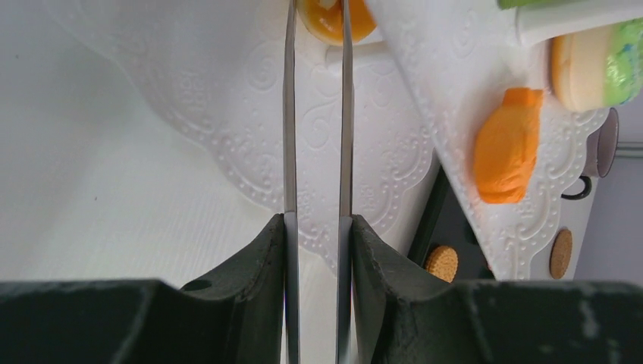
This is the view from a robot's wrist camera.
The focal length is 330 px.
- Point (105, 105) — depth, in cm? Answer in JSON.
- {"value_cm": 16}
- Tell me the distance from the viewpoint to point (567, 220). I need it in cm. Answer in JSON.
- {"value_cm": 62}
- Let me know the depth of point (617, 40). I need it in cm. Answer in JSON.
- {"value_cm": 14}
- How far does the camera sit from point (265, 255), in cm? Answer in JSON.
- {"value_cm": 10}
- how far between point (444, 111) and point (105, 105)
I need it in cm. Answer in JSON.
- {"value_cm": 16}
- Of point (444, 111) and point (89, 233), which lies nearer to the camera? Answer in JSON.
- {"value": "point (444, 111)"}
